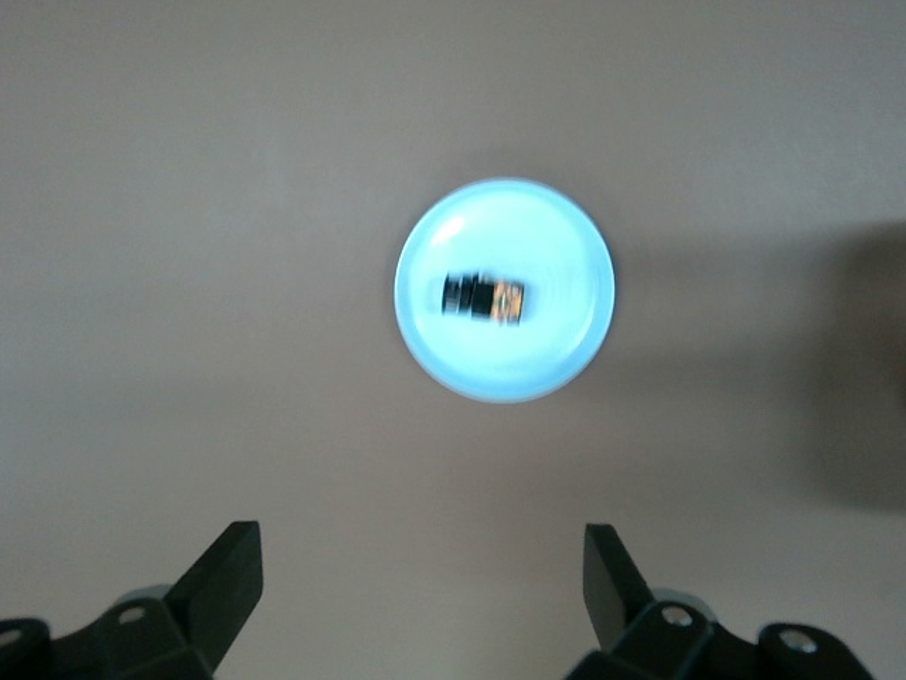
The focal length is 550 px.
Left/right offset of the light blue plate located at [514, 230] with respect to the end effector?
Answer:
right 2 inches
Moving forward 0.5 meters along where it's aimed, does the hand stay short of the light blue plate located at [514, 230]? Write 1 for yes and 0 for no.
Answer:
0
